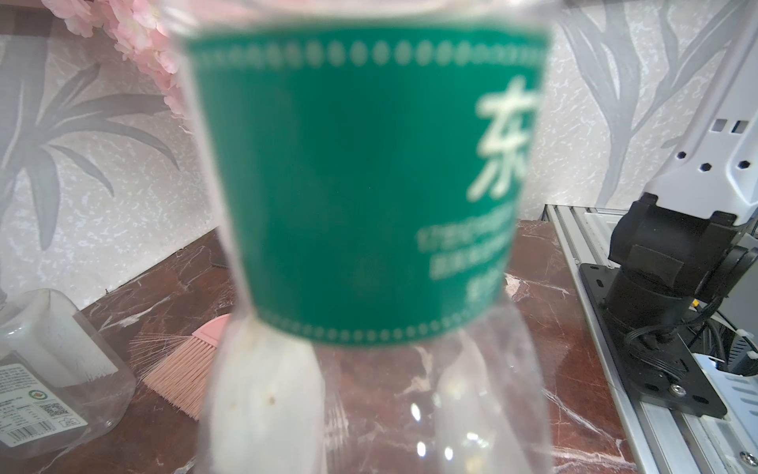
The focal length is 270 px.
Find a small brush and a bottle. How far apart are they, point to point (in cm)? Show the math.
Small brush: at (177, 377), depth: about 30.1 cm
Bottle: at (67, 382), depth: about 23.3 cm
Gap across the image: about 5.5 cm
Depth gap = 30.1 - 23.3 = 6.8 cm
Total distance = sqrt(gap across the image^2 + depth gap^2) = sqrt(5.5^2 + 6.8^2) = 8.7 cm
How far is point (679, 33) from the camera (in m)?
0.412
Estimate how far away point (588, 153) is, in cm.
52.7
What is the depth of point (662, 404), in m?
0.250
